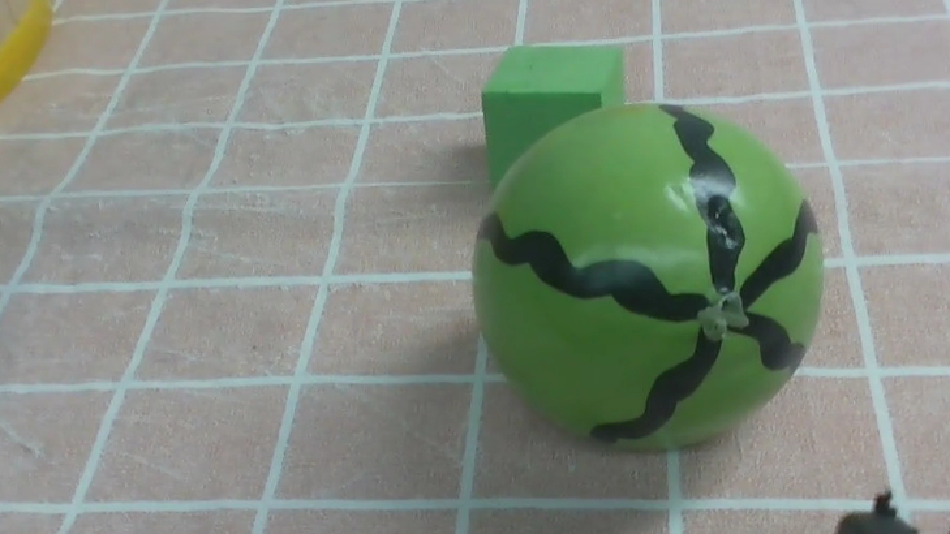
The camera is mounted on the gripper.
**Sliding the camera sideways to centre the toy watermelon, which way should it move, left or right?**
Right.

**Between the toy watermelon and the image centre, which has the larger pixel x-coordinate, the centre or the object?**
The object.

